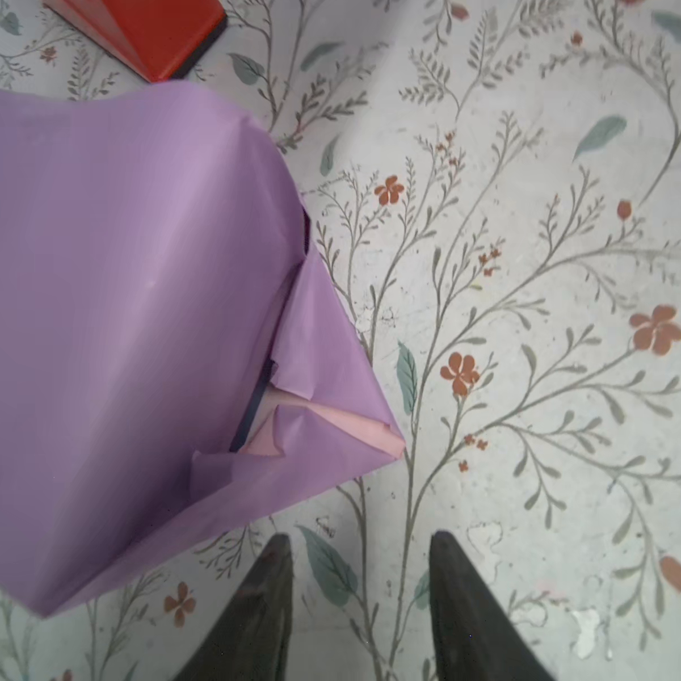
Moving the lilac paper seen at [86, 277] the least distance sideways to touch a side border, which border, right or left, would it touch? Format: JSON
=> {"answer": "left"}
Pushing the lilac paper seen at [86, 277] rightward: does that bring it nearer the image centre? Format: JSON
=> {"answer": "yes"}
